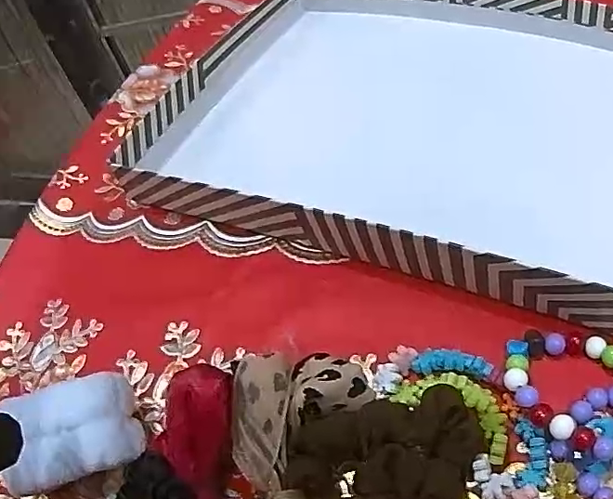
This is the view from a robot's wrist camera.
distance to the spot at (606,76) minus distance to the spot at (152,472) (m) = 0.107
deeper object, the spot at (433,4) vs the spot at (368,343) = spot at (433,4)
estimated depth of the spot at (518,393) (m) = 0.200
